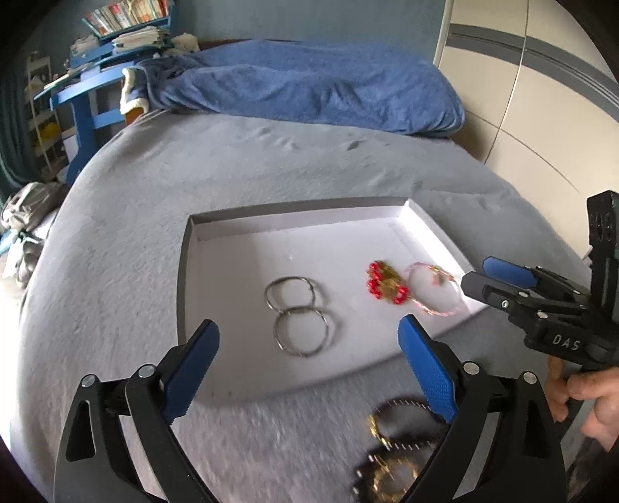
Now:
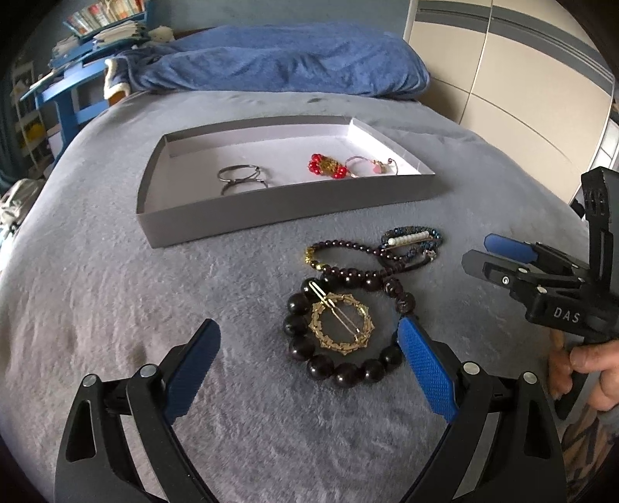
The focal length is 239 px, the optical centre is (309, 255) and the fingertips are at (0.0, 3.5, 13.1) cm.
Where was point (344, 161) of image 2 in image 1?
[403, 271]
